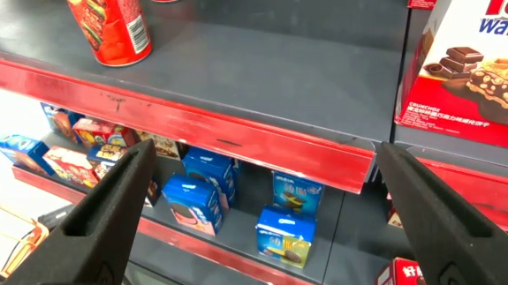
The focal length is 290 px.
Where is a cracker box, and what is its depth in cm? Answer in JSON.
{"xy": [285, 228], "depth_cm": 49.3}
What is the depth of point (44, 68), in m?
0.349
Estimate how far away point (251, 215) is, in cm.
65.4
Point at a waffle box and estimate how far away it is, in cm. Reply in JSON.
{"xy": [189, 193], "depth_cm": 56.0}
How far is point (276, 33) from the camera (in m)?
0.351
